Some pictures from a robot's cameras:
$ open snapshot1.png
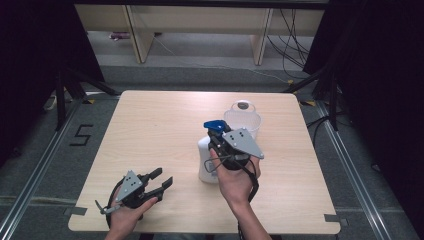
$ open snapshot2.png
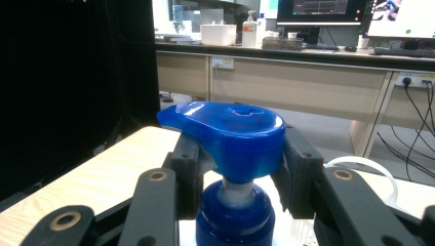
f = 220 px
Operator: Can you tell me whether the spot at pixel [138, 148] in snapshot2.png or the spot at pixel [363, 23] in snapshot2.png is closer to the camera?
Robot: the spot at pixel [138, 148] in snapshot2.png
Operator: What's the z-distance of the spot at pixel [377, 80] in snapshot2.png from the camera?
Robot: about 4.4 ft
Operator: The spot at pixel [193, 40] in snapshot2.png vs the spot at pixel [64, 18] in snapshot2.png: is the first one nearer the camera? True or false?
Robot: false
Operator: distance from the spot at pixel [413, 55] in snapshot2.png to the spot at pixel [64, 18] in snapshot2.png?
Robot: about 6.5 ft
